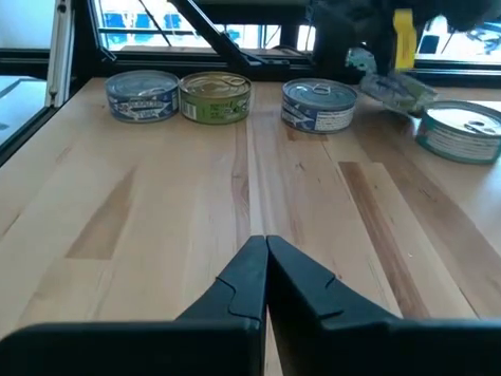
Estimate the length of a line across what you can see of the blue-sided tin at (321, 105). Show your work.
Physical size ≈ 7.8 cm
Opposite edges: (283, 104), (354, 107)
Apparent size = √((354 − 283)² + (107 − 104)²) = 71 px
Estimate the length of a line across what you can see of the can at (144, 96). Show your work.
Physical size ≈ 7.8 cm
Opposite edges: (107, 96), (178, 96)
Apparent size = 178 − 107 = 71 px
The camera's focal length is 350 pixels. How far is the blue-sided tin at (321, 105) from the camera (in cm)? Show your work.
Distance from the camera = focal length × physical size / apparent size = 350 × 7.8 / 71 = 38.5 cm
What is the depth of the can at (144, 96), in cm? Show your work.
Distance from the camera = focal length × physical size / apparent size = 350 × 7.8 / 71 = 38.5 cm
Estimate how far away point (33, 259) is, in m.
0.23
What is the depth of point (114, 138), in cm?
35.9
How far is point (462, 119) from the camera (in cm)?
35.0
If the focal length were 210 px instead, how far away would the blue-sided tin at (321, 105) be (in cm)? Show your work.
Distance from the camera = focal length × physical size / apparent size = 210 × 7.8 / 71 = 23.1 cm
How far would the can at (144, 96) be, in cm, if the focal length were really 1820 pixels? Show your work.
Distance from the camera = focal length × physical size / apparent size = 1820 × 7.8 / 71 = 199.9 cm
